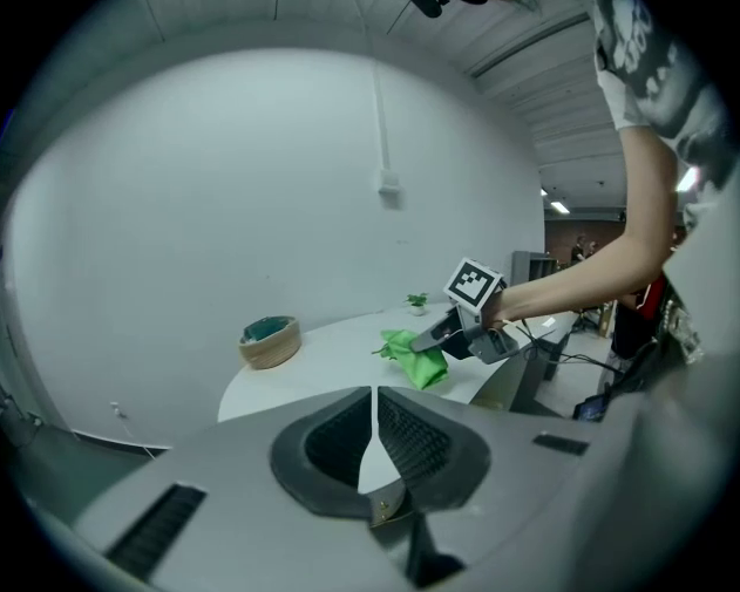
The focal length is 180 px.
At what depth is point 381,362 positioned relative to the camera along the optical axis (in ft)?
1.438

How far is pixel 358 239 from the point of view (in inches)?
28.51

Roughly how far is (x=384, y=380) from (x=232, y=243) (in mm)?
689

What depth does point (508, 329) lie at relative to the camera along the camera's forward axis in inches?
20.67

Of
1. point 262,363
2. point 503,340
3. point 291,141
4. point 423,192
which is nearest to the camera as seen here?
point 503,340

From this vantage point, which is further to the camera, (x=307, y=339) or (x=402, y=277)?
(x=402, y=277)

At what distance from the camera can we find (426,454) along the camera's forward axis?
0.197 feet

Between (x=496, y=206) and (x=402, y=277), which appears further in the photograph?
(x=496, y=206)

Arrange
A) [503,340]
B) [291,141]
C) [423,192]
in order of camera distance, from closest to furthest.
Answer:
[503,340], [291,141], [423,192]

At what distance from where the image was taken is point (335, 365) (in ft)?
1.439

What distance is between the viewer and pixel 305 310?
2.285ft

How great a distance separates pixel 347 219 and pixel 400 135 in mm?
540

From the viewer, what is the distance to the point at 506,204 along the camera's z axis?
1.069 metres

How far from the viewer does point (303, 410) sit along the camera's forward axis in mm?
72

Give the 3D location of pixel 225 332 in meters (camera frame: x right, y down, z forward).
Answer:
(-0.580, 0.146, 0.589)

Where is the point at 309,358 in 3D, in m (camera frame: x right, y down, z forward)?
(-0.174, 0.178, 0.475)

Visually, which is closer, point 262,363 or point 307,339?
point 262,363

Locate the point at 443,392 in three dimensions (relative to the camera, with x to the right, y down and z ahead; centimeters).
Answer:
(14.9, 19.5, 31.6)

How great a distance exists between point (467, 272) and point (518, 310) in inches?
3.82

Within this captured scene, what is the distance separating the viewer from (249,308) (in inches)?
24.10

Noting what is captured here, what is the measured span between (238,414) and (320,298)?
50.6 centimetres

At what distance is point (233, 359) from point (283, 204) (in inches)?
26.12

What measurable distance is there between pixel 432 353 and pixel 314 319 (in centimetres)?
53.3
